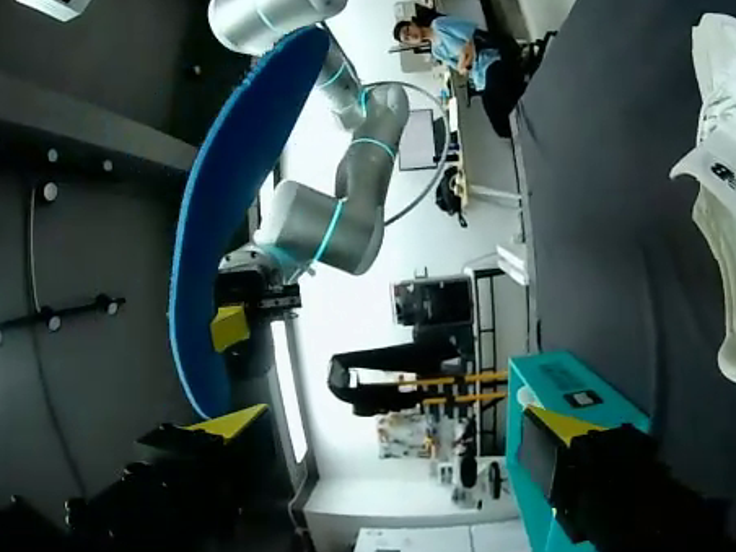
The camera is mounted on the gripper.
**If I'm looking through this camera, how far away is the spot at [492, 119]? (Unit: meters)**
~2.002 meters

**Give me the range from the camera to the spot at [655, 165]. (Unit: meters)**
~0.297 meters

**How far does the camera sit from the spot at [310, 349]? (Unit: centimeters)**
~352.4 centimeters

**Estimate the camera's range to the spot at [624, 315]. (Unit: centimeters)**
~41.3 centimeters

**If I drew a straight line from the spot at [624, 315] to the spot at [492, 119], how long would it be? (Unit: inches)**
~77.9 inches

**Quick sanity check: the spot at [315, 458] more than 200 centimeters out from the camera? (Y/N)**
Y

